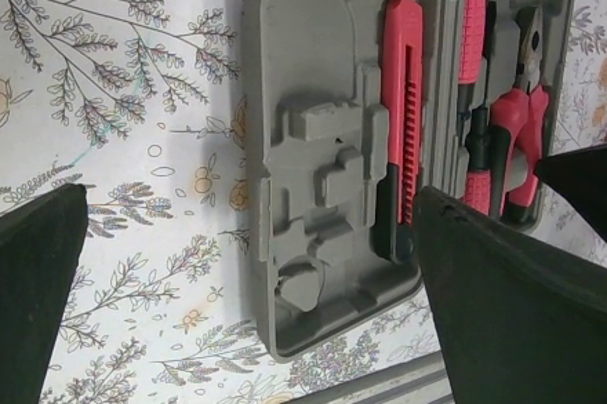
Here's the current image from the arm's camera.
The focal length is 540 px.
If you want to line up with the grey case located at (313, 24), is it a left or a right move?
Right
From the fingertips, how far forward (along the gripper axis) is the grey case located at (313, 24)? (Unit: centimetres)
12.7cm
